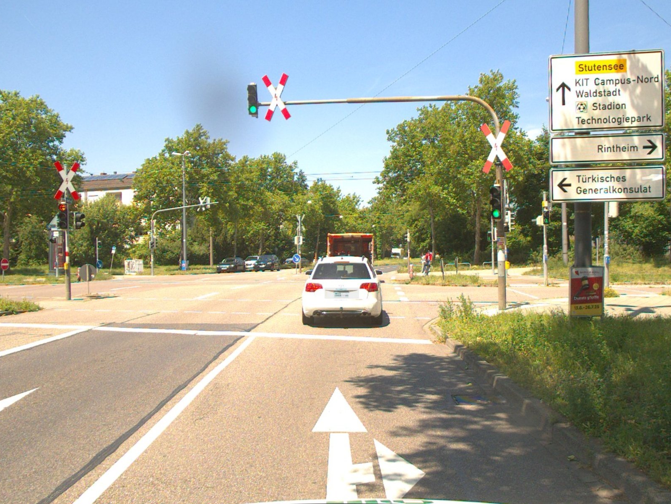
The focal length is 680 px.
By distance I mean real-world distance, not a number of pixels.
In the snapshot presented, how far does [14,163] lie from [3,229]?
1225 cm

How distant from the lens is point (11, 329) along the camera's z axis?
46.2 ft

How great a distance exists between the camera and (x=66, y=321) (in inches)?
623

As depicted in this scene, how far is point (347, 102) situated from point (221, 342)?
9133 millimetres

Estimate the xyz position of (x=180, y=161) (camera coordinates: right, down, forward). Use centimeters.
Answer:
(-1626, -900, 7096)

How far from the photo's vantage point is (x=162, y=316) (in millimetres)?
16615

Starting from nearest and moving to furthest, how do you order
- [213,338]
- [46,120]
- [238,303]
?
1. [213,338]
2. [238,303]
3. [46,120]

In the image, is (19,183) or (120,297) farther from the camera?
(19,183)

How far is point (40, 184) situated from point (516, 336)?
60.4 metres

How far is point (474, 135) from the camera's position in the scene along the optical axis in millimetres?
52469

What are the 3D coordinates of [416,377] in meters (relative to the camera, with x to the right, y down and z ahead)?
(1.02, 1.49, 8.46)

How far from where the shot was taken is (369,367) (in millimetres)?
9218

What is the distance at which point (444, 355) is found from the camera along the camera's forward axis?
10288mm

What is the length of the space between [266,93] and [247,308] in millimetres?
5910

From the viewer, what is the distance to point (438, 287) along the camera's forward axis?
2600cm

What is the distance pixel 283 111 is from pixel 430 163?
43124 millimetres

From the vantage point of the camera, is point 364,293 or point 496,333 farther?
point 364,293

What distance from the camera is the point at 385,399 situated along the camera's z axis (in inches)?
286

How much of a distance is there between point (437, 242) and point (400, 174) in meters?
16.2

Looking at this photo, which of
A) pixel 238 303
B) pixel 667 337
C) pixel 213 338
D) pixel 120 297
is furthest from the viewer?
pixel 120 297

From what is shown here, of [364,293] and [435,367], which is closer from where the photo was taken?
[435,367]

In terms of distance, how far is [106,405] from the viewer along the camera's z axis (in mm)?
6807

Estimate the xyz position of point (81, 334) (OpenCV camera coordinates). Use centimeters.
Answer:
(-488, 151, 1310)
